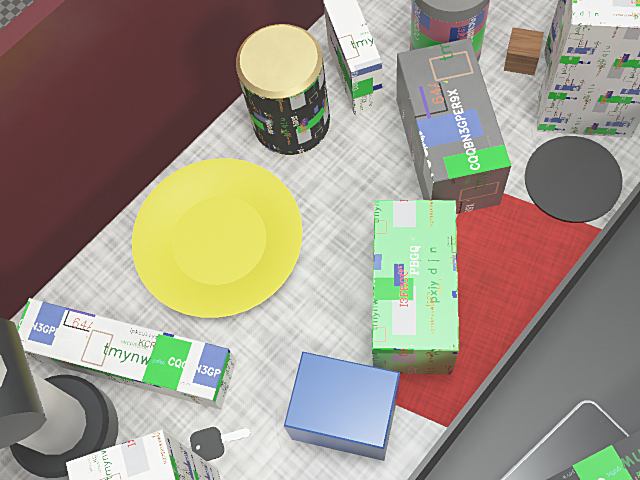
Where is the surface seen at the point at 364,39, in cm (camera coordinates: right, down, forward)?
(4.0, -17.9, 76.9)

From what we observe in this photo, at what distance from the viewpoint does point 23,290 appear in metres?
0.93

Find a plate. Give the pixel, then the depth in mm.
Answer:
(217,237), 785 mm

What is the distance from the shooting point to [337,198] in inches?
31.33

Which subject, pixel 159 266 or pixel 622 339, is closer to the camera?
pixel 622 339

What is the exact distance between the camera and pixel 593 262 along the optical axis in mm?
752

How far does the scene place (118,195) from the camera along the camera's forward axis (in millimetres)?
964

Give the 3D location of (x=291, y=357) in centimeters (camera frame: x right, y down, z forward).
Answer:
(-2.4, 10.1, 74.2)

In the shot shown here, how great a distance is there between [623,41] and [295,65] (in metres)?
0.26

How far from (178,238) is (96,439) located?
0.19m

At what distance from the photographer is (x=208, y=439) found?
0.72 m

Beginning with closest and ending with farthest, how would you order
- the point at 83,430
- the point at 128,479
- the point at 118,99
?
the point at 128,479 → the point at 83,430 → the point at 118,99

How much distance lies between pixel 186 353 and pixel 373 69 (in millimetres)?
296

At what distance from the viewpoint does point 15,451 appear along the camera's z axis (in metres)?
0.69

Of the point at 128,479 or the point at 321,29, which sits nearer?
the point at 128,479

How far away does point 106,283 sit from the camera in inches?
30.74

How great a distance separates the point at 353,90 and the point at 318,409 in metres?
0.30

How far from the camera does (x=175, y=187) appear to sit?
2.619ft
